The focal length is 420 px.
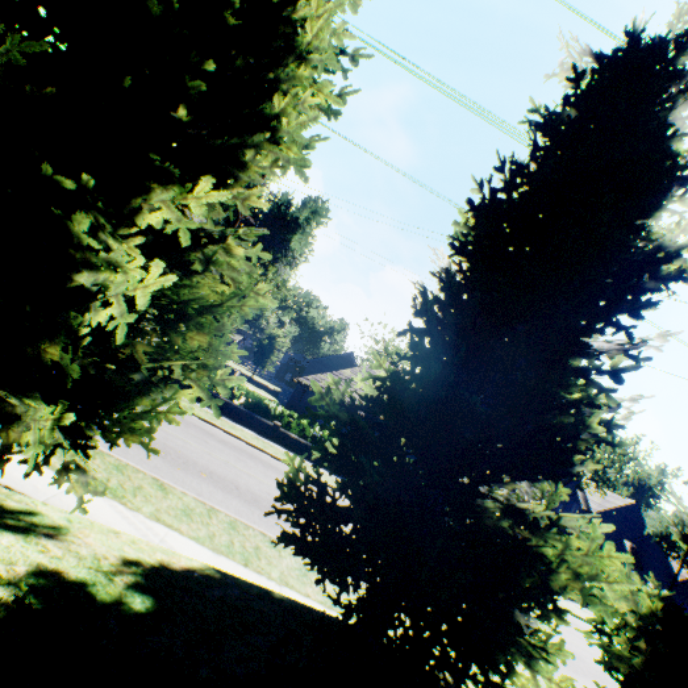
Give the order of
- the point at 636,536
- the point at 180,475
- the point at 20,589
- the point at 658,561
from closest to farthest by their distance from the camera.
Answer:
1. the point at 20,589
2. the point at 180,475
3. the point at 658,561
4. the point at 636,536

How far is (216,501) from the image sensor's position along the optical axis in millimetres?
10120

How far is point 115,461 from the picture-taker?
9.07 m

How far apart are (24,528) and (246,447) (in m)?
13.5

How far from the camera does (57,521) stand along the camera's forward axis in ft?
15.3

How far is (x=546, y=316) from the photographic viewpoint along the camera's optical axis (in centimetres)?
426

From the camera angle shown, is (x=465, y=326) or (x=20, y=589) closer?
(x=20, y=589)

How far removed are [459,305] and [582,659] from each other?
14690 mm

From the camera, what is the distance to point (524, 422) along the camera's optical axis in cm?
421

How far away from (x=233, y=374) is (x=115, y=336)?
42.5 metres

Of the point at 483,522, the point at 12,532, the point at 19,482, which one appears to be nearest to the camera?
the point at 12,532

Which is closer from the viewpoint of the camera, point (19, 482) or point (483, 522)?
point (483, 522)

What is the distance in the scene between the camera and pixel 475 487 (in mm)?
4455

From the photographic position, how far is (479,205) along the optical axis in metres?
5.05

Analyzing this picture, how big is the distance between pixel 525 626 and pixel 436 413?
7.84 feet

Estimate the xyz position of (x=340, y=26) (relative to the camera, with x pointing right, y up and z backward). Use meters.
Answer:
(-0.05, 3.96, -5.41)

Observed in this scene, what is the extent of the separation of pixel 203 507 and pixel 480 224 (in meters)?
7.92

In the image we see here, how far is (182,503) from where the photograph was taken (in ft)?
28.7

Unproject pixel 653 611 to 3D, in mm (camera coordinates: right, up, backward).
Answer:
(4014, -3474, -5311)

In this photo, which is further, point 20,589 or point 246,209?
point 246,209

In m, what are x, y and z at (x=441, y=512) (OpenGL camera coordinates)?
(1.15, -2.00, -4.91)

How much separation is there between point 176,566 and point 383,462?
2688 mm

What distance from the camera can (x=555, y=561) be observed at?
4.04 meters
